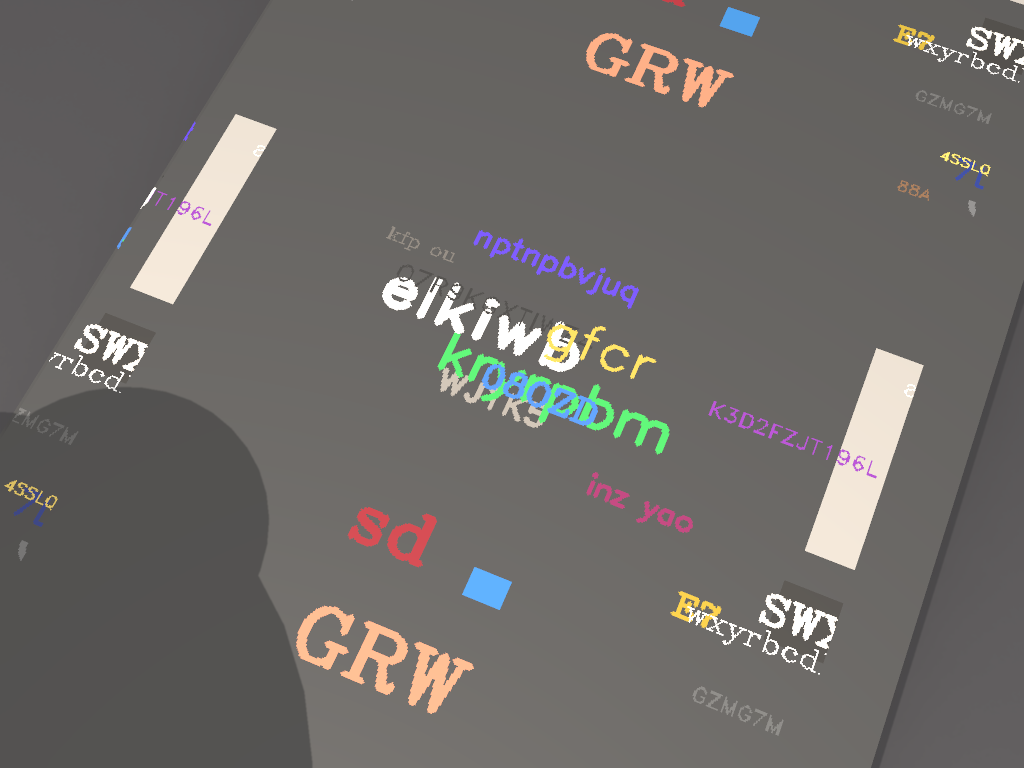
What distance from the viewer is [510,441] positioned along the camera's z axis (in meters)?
0.245

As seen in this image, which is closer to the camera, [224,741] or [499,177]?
[224,741]

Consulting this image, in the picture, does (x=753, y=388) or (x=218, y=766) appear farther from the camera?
(x=753, y=388)

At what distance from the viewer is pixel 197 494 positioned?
240 mm

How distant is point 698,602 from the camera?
233 mm

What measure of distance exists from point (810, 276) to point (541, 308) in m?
0.046

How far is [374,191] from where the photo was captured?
265mm

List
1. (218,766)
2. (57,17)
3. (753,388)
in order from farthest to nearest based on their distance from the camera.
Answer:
(57,17)
(753,388)
(218,766)

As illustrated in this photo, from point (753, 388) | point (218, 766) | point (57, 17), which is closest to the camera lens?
point (218, 766)

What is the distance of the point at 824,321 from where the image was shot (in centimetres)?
25.5

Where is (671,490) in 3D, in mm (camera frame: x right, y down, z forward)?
(25, 17, 241)

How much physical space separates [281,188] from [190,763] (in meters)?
0.099

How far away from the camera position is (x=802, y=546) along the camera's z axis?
0.238m

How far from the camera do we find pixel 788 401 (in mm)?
248

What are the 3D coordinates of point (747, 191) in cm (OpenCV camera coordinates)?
(4.1, -3.3, 26.6)

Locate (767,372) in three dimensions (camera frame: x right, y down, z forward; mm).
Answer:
(42, -2, 251)

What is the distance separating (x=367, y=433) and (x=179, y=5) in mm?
105

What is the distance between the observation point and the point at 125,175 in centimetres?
28.0

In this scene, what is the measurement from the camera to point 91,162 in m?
0.281

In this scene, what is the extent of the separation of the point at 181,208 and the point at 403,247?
3.9cm

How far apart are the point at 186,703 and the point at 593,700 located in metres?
0.060

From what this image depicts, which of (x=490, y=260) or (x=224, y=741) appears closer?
(x=224, y=741)
